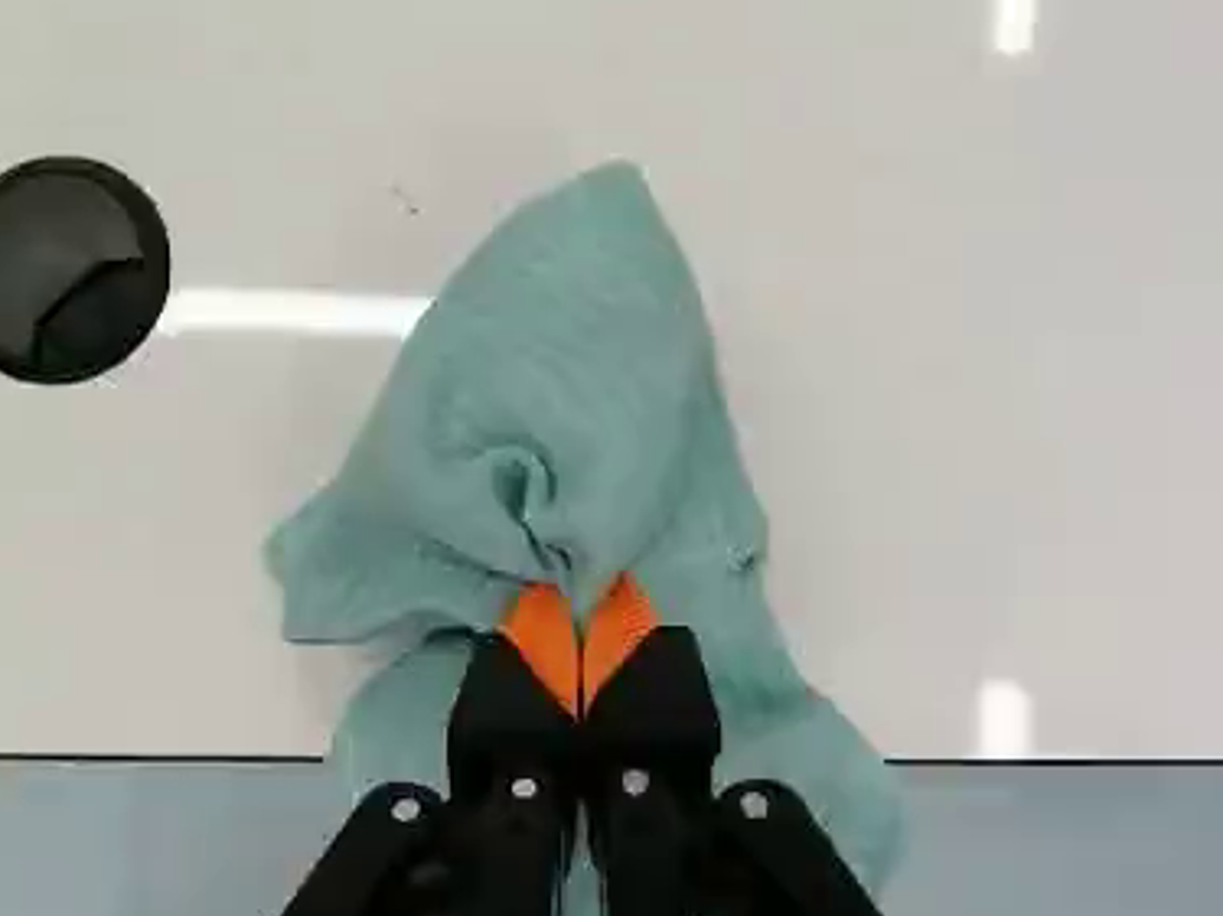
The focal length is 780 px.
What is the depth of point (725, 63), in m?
0.306
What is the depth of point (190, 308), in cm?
30.6
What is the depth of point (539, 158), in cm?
30.6
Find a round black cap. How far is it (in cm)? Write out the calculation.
Position in the image: (57, 268)
Edges: (55, 158), (55, 383)
Apparent span = 383 − 158 = 225 px
True span ≈ 9.0 cm
Distance = focal length × true span ÷ apparent span = 780 × 9.0 ÷ 225 = 31.2 cm
